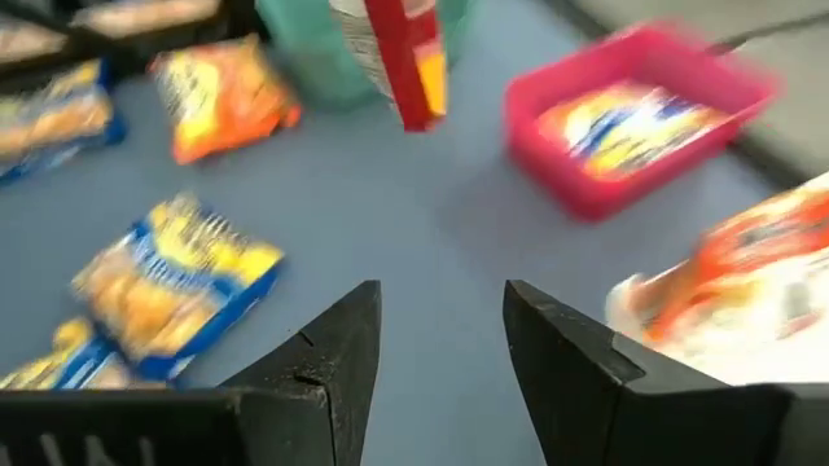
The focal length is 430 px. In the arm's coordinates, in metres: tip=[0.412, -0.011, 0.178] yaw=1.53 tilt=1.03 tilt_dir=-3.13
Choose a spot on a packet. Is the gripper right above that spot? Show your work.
Packet: at (174, 282)
Where the gripper would land: (455, 447)
Offset right in the image ~ -0.181 m
Offset up in the image ~ 0.093 m
Image right, in the arm's axes = (cos(yaw), sin(yaw)) = (cos(1.53), sin(1.53)) = (0.041, 0.999)
Image up, in the arm's axes = (-sin(yaw), cos(yaw)) = (-0.999, 0.041)
Move = offset right * image right + offset up * image up = -0.181 * (0.041, 0.999) + 0.093 * (-0.999, 0.041) = (-0.100, -0.177) m
Goal = tip + move = (0.412, -0.011) + (-0.100, -0.177) = (0.312, -0.188) m
Length of the move = sqrt((-0.100)**2 + (-0.177)**2) = 0.203 m
Lined up (within 0.02 m)? 0.203 >= 0.02, so no
